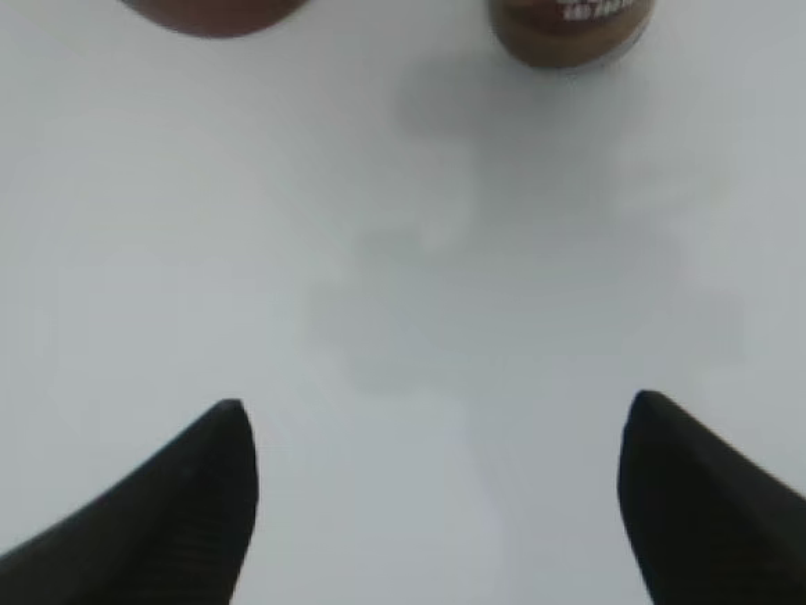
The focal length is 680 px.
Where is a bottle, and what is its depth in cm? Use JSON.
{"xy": [547, 33], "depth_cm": 20.6}
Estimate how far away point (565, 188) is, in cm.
23.6
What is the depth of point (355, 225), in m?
0.24
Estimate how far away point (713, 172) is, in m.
0.23
